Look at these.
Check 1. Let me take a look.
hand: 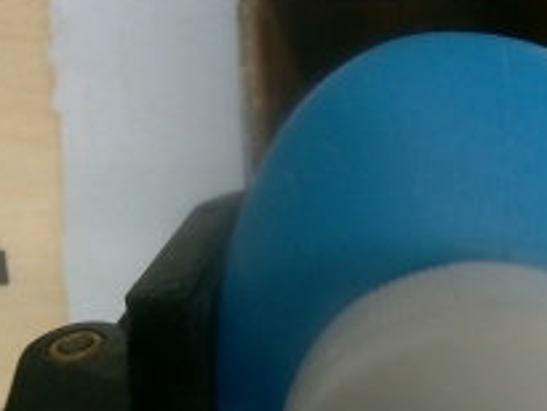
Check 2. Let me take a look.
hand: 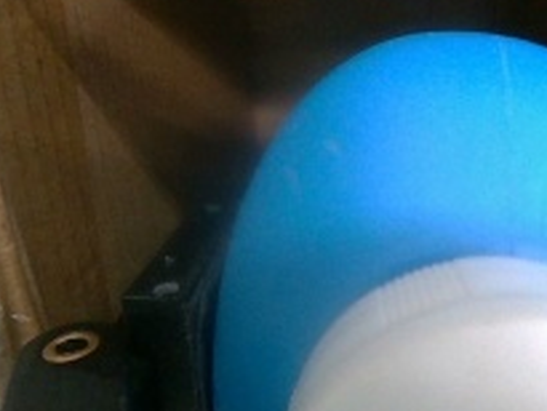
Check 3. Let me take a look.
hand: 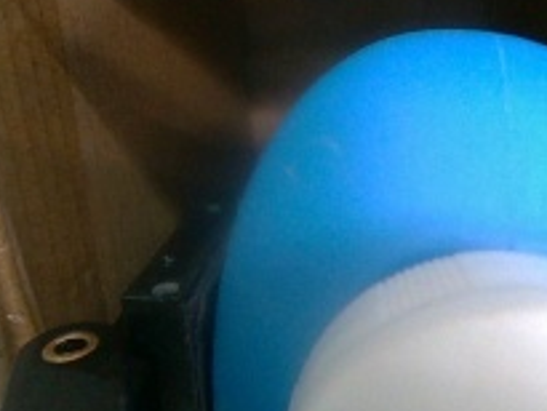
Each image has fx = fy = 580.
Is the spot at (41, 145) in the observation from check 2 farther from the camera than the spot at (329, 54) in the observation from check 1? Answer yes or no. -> No
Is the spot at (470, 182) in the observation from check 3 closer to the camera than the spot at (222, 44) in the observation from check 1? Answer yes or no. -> Yes
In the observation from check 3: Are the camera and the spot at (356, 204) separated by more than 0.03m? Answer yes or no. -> Yes
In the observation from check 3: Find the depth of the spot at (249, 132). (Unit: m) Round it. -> About 0.21m
